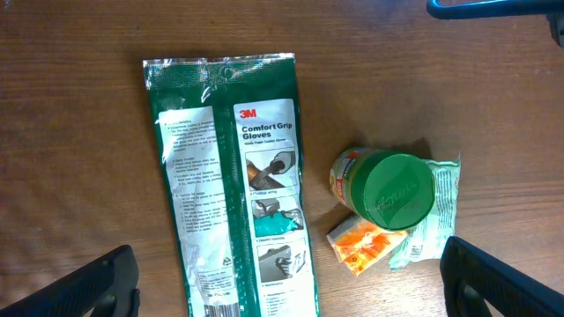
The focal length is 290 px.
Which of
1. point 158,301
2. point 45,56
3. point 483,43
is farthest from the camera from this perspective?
point 483,43

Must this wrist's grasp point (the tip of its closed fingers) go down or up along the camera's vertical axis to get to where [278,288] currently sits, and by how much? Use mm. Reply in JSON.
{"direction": "down", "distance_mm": 100}

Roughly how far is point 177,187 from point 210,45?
5.53 inches

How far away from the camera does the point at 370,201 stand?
230 mm

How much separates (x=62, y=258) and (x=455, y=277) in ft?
1.077

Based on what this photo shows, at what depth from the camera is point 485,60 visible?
0.331 metres

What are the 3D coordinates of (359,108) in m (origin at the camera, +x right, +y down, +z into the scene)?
(0.083, -0.055, 0.309)

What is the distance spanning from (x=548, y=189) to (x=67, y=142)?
0.553 meters

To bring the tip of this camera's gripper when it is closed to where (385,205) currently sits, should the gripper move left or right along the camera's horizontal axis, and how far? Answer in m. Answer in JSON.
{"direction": "right", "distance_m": 0.084}

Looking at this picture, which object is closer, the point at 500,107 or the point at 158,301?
the point at 158,301

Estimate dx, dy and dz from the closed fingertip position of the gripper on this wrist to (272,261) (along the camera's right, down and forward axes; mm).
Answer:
(-9, 71, 195)

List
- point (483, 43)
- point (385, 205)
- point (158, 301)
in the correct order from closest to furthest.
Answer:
point (385, 205)
point (158, 301)
point (483, 43)

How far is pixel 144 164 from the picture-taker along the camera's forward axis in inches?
10.89

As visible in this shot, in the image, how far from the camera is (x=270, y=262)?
0.952 ft

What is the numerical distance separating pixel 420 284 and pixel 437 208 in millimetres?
115

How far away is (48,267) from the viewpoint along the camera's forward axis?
0.885ft

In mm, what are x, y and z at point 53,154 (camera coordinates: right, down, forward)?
(-212, -4, 262)

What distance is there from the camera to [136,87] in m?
0.269

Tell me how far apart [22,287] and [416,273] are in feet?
1.353

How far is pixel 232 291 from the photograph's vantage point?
286 mm

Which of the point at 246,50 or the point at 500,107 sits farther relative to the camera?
the point at 500,107

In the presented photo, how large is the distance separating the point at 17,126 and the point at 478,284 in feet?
1.140

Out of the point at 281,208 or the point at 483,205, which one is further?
the point at 483,205

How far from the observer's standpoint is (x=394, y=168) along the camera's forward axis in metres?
0.229

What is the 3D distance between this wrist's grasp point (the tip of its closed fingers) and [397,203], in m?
0.167

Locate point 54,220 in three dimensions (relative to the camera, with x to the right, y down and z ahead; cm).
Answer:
(-21.5, 5.8, 26.7)

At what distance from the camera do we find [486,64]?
13.04 inches
